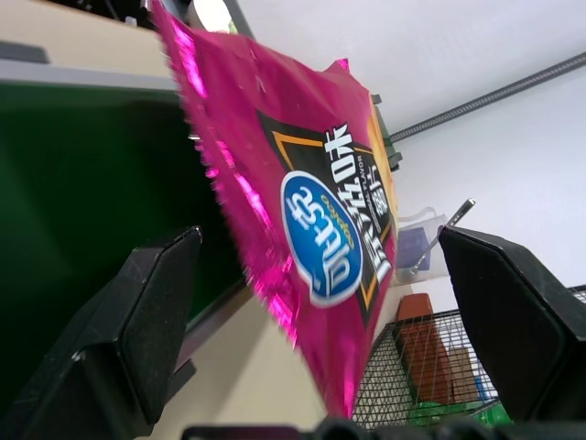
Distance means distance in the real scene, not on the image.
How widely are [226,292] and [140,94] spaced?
0.250ft

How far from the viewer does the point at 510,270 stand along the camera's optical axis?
73 millimetres

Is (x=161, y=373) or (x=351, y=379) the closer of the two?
(x=161, y=373)

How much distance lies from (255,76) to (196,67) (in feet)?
0.09

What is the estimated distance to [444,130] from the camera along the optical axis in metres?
0.78

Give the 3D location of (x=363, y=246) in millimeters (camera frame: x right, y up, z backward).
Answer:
(28, -10, -145)

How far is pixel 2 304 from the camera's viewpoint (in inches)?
2.96

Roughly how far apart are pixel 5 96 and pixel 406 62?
763 millimetres

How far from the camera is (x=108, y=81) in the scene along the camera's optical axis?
0.12 m

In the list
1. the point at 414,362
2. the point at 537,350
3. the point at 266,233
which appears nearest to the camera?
the point at 537,350

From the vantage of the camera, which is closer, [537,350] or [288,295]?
[537,350]

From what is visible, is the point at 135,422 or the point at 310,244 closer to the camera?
the point at 135,422

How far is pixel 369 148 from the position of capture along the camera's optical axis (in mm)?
183

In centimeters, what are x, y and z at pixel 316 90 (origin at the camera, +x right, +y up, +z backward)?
(0.9, 5.4, -14.8)

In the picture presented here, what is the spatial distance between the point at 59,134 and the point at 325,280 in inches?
3.41

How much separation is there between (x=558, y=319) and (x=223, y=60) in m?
0.10

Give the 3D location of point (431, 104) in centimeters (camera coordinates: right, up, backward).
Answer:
(28.9, 24.4, -75.5)

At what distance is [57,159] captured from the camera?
0.315 ft

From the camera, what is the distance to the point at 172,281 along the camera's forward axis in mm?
80

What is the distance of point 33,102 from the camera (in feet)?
0.32

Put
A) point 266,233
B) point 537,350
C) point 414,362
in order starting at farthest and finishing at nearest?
point 414,362
point 266,233
point 537,350

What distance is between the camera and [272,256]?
9.3cm

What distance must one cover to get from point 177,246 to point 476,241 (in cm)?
7.0
